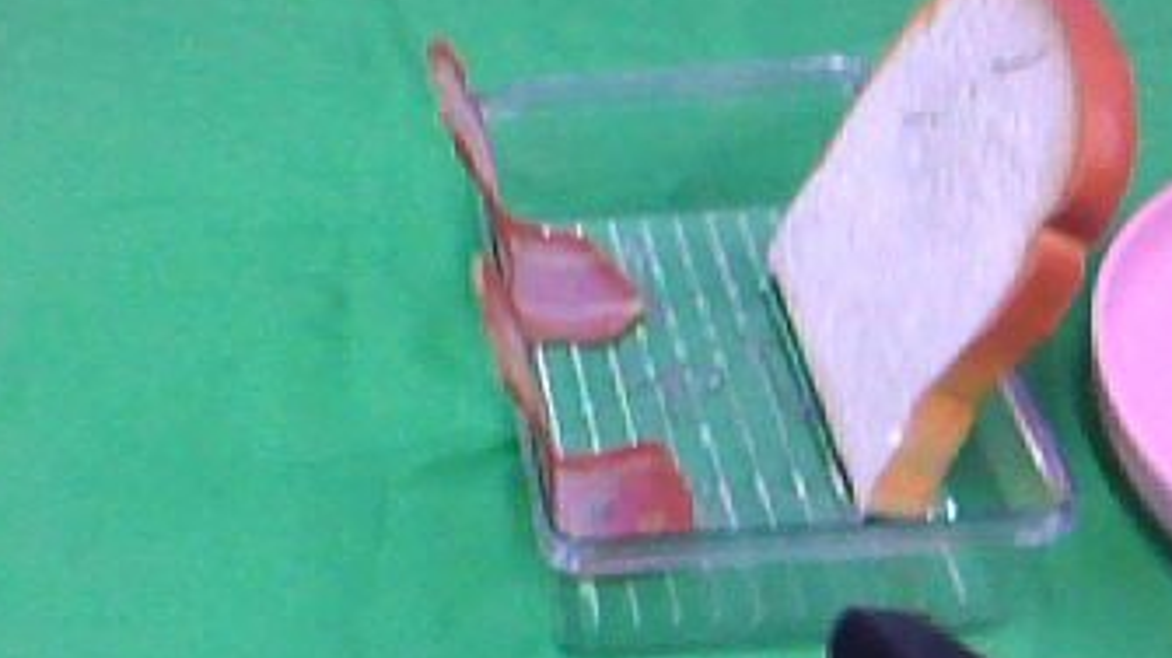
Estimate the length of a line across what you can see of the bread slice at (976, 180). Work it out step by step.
Actual size ≈ 13.8 cm
Opposite edges: (824, 411), (1097, 0)
Size in pixels = √((1097 - 824)² + (411 - 0)²) = 493 px
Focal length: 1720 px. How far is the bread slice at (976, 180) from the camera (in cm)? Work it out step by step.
Depth = focal length · actual size / size in pixels = 1720 · 13.8 / 493 = 48.1 cm
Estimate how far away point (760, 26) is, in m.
0.662
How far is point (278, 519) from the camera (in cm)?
49.5
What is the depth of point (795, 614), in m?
0.450
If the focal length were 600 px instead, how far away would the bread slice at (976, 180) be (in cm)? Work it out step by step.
Depth = focal length · actual size / size in pixels = 600 · 13.8 / 493 = 16.8 cm
